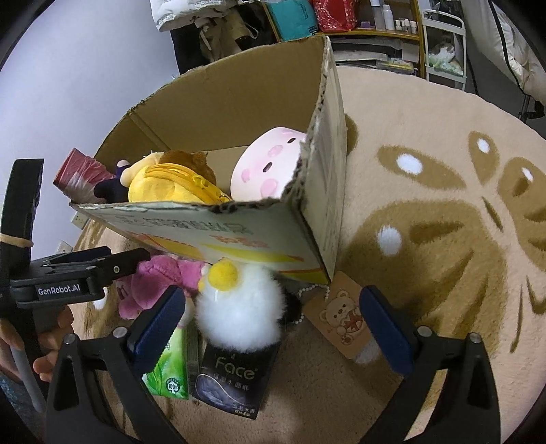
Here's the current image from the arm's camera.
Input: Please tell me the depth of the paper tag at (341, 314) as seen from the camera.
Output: 0.125 m
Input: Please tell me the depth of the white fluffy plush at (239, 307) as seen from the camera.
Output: 0.102 m
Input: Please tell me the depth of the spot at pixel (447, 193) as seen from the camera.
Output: 0.134 m
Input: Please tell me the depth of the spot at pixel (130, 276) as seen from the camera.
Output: 0.154 m
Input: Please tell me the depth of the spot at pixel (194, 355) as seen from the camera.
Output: 0.136 m
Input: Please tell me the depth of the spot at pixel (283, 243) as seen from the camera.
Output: 0.073 m
